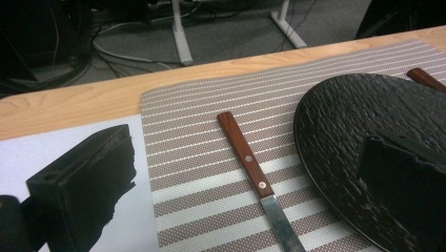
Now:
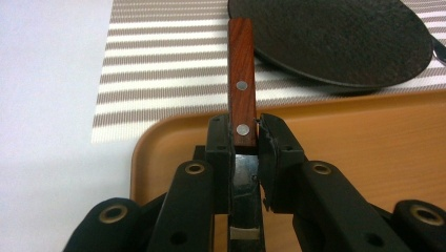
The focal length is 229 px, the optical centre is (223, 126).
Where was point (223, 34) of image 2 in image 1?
[294, 184]
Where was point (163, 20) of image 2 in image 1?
[215, 172]
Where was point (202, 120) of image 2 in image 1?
out of view
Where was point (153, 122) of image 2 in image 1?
out of view
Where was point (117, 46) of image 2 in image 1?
[172, 235]
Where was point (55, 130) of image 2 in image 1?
out of view
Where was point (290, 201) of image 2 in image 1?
on the gripper
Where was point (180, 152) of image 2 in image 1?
out of view
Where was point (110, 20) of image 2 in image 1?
[151, 184]
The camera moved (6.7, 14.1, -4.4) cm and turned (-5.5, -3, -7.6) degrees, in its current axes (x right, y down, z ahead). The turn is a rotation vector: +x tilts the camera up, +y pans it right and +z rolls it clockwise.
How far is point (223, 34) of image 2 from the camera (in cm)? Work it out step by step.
Match in image 1: (294, 184)
Lens distortion: small
With the camera's turn undone = (294, 184) rotated by (5.5, 3, 7.6) degrees = (299, 171)
Disparity in y = 171 − 34 = 137 px
Pixels from centre = 171 − 126 = 45 px
Depth = (focal length × move down − pixels from centre × move ahead) ÷ disparity = (229 × 14.1 − 45 × (-4.4)) ÷ 137 = (3228.9 − (-198)) ÷ 137 = 3426.9 ÷ 137 = 25.0 cm
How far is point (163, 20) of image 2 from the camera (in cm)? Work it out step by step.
Match in image 1: (215, 172)
Lens distortion: small
With the camera's turn undone = (215, 172) rotated by (5.5, 3, 7.6) degrees = (223, 149)
Disparity in y = 149 − 20 = 129 px
Pixels from centre = 149 − 126 = 23 px
Depth = (focal length × move down − pixels from centre × move ahead) ÷ disparity = (229 × 14.1 − 23 × (-4.4)) ÷ 129 = (3228.9 − (-101.2)) ÷ 129 = 3330.1 ÷ 129 = 25.8 cm
